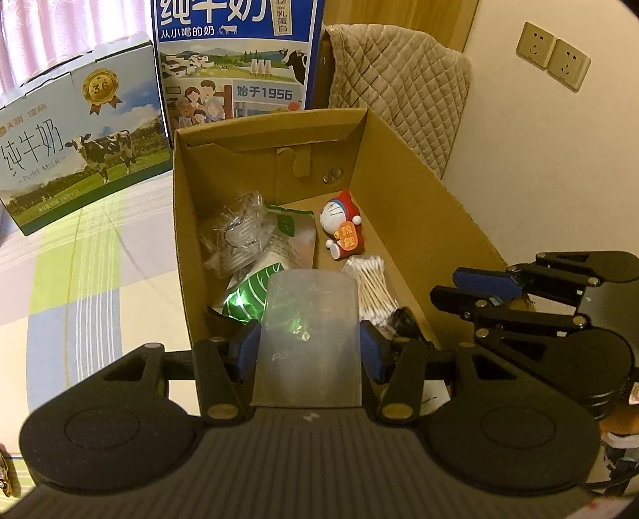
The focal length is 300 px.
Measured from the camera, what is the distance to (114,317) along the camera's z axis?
265mm

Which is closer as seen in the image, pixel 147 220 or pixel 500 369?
pixel 500 369

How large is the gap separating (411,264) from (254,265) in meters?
0.170

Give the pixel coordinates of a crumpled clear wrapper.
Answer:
[236, 236]

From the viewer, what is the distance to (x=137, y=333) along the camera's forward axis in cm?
26.0

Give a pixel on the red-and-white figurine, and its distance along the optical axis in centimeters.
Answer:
(344,230), 31.8 centimeters

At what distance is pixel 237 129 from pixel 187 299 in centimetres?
19.0

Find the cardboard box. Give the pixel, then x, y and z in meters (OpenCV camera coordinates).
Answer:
(423,208), at (0.108, -0.044, 0.270)

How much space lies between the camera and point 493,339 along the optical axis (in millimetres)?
121

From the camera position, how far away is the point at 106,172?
1.107 ft

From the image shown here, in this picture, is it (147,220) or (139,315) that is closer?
(139,315)

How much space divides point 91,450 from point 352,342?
0.377 feet

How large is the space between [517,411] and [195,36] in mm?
442

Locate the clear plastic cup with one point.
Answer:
(310, 319)

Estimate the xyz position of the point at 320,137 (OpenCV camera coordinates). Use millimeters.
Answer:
(11, -130, 314)

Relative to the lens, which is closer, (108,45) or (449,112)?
(108,45)

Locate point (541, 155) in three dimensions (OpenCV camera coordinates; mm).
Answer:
(510, -220, 485)

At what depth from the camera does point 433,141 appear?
66.0cm

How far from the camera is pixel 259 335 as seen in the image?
13.6 centimetres

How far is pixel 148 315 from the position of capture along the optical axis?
10.80 inches

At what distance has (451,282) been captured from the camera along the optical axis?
10.03 inches
